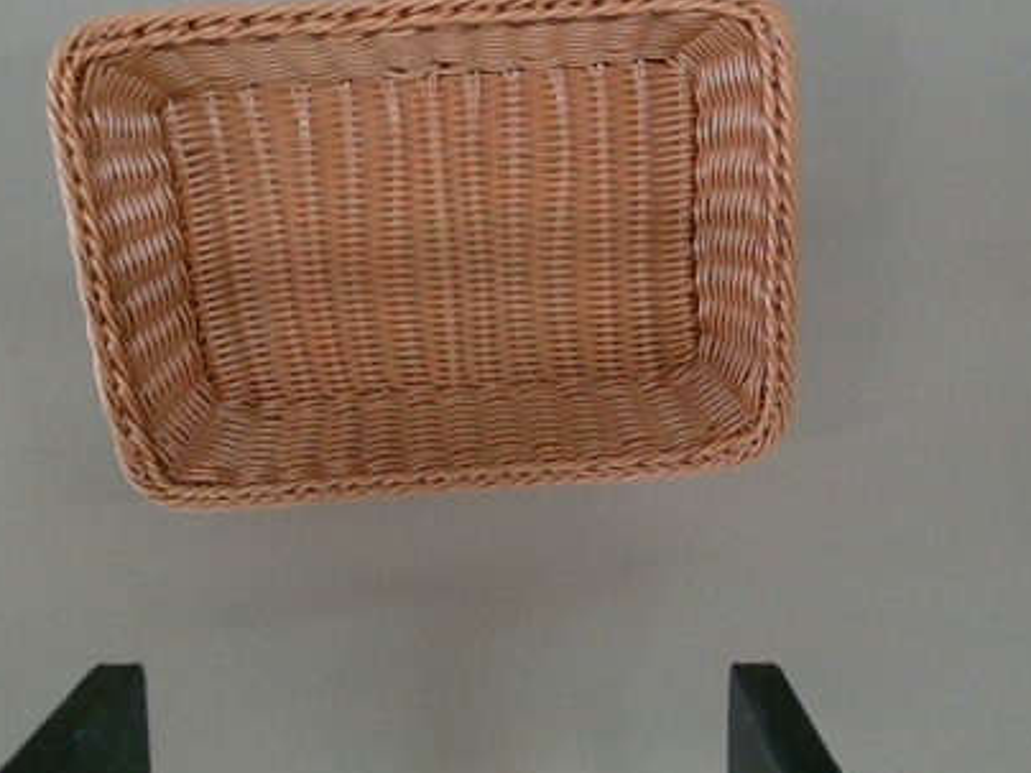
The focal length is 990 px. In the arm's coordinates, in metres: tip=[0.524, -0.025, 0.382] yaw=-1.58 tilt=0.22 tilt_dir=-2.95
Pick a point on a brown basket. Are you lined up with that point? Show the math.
Brown basket: at (412, 243)
Going straight down, the gripper lands at: (450, 218)
Gap right in the picture ≈ -0.021 m
Gap up in the picture ≈ -0.013 m
Picture right, in the arm's axes = (cos(yaw), sin(yaw)) = (cos(-1.58), sin(-1.58)) = (-0.009, -1.000)
Picture up, in the arm's axes = (-sin(yaw), cos(yaw)) = (1.000, -0.009)
Move = gap right · picture right + gap up · picture up = -0.021 · (-0.009, -1.000) + (-0.013) · (1.000, -0.009) = (-0.013, 0.021) m
Target = tip + move = (0.524, -0.025) + (-0.013, 0.021) = (0.511, -0.004) m
Distance to move = √((-0.013)² + 0.021²) = 0.025 m
Lined up (within 0.02 m)? 0.025 ≥ 0.02, so no
